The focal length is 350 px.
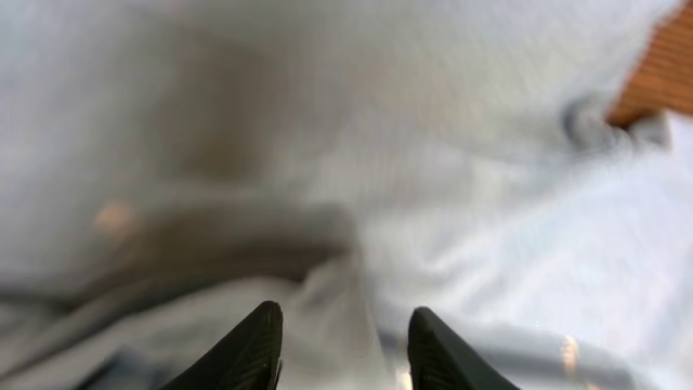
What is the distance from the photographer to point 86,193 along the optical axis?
11.6cm

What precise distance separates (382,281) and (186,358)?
8.4cm

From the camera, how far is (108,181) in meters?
0.116

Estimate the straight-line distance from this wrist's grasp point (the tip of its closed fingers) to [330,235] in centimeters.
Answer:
4.3

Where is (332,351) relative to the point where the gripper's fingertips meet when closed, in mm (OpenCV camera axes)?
(-5, 32, 52)

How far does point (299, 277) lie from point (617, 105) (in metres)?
0.140

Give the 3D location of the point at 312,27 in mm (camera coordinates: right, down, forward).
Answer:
(-11, -54, 112)

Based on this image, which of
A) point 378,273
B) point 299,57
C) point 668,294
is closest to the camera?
point 299,57

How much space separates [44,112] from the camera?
108 mm

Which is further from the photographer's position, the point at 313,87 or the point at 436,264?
the point at 436,264

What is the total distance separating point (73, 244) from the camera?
12.0cm

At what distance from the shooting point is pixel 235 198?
0.124 meters

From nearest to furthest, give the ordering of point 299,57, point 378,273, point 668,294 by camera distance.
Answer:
1. point 299,57
2. point 378,273
3. point 668,294

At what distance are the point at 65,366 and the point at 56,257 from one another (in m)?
0.046

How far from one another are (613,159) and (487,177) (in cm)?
5.5

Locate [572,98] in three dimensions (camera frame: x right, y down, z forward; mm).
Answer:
(85, -37, 132)

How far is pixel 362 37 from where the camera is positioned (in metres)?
0.115

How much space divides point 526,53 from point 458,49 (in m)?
0.026

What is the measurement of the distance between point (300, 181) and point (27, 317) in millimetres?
109

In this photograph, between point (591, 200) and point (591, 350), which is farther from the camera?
point (591, 350)

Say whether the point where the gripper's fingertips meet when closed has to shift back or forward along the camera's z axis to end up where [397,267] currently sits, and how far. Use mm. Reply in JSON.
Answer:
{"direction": "forward", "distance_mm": 46}

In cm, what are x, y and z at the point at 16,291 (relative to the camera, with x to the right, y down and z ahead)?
(-11.5, 3.3, 12.2)

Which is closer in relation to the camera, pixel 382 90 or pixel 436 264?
pixel 382 90

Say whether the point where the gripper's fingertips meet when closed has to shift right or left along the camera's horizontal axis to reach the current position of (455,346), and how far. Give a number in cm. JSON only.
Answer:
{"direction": "right", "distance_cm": 2.2}

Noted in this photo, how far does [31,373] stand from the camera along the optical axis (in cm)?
13.1

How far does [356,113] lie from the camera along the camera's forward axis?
0.399 feet

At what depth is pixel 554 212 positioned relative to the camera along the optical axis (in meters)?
0.145
